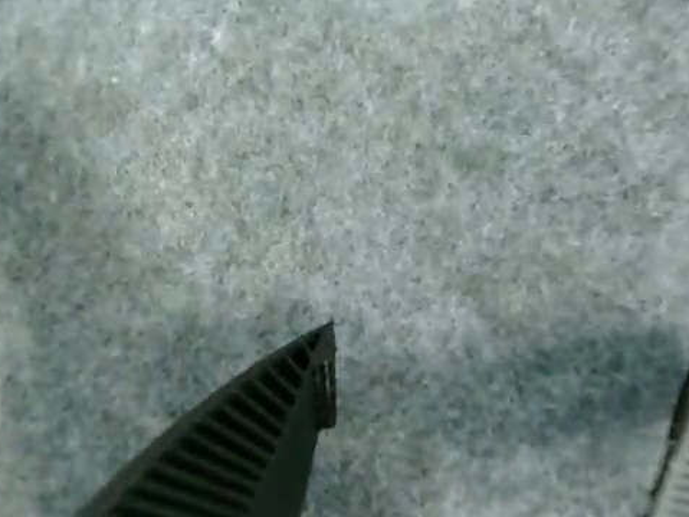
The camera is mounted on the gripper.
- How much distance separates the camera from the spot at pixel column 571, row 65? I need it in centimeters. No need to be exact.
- about 12 cm
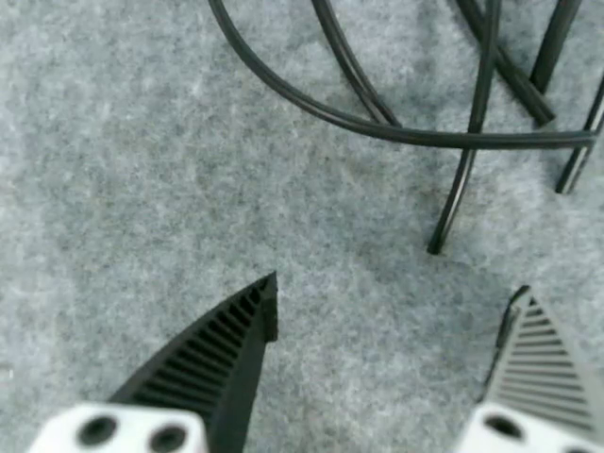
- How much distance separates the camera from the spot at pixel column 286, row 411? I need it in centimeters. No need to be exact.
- about 13 cm
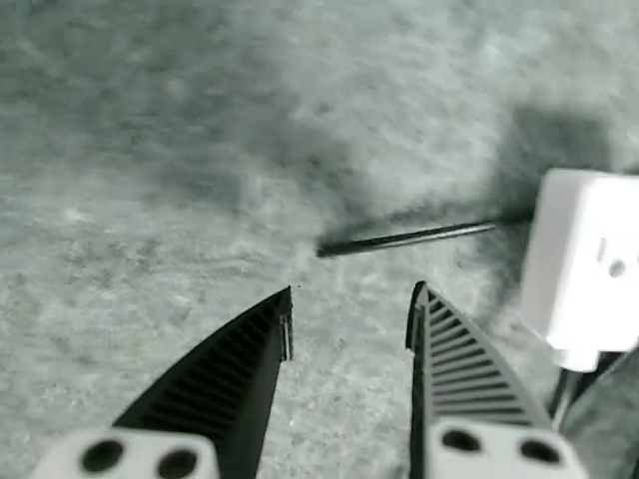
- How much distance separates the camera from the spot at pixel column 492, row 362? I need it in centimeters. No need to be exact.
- about 9 cm
